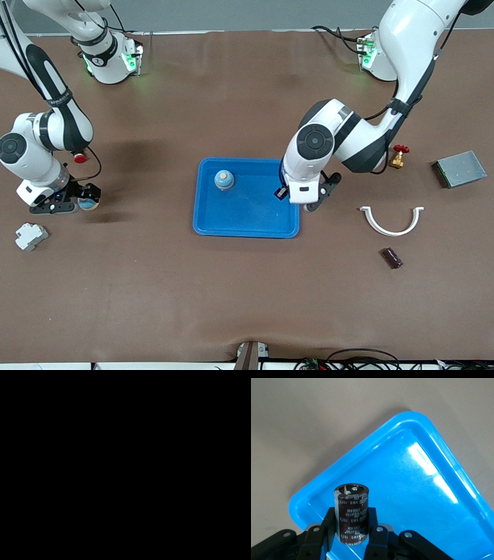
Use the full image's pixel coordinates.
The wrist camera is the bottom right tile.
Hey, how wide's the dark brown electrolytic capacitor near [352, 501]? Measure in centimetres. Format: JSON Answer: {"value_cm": 2.7}
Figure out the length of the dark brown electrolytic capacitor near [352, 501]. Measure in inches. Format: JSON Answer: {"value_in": 2.0}
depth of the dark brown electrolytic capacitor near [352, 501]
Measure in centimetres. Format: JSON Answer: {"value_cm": 12.8}
